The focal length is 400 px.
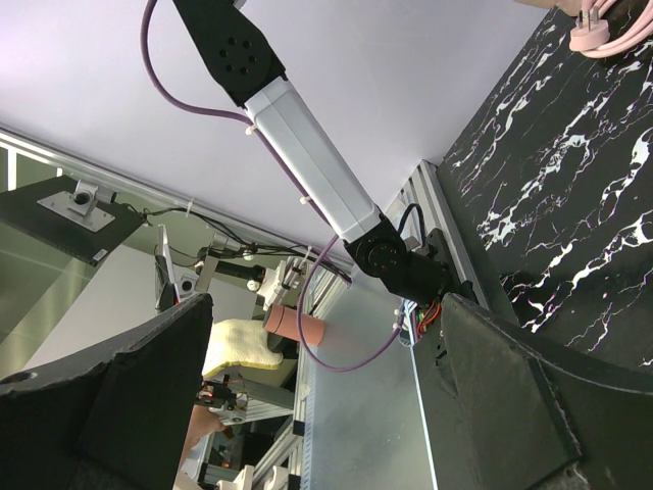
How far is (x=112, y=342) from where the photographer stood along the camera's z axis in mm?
96

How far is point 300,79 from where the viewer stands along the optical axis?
0.677 metres

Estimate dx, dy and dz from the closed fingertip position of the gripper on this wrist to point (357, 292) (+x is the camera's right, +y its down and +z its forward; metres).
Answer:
(0.057, 0.069, 0.669)

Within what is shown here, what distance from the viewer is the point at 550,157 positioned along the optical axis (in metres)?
0.440

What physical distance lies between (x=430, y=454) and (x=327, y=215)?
0.953ft

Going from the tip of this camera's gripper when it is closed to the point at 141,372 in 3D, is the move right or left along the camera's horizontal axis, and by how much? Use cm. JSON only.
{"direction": "left", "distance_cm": 4.3}

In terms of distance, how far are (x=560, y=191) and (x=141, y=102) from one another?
0.676 m

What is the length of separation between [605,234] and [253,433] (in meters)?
2.873

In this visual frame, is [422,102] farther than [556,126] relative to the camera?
Yes

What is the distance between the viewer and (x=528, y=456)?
84mm

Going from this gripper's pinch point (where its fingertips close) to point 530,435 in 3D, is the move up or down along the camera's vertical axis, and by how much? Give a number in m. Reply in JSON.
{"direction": "down", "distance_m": 0.020}

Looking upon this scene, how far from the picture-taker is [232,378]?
90.59 inches

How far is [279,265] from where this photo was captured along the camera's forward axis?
5.144 feet

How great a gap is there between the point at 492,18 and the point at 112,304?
7.865ft

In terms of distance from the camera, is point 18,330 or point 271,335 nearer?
point 271,335

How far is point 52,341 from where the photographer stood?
2056 mm

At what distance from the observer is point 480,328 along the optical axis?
0.110m

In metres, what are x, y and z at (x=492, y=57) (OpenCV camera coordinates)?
(0.266, -0.315, 0.650)

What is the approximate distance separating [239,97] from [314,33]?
1.029 feet

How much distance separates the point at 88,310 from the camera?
88.79 inches

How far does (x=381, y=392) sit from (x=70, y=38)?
0.744 meters

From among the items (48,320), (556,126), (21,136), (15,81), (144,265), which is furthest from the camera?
(48,320)

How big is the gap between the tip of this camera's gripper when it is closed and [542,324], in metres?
0.299

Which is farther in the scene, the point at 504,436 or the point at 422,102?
the point at 422,102

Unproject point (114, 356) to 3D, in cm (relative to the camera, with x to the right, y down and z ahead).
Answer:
(-4.7, 2.3, 8.6)

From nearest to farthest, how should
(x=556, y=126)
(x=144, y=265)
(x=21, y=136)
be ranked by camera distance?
(x=556, y=126) < (x=21, y=136) < (x=144, y=265)

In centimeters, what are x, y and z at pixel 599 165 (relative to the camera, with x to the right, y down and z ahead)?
(25.4, -7.9, 37.3)
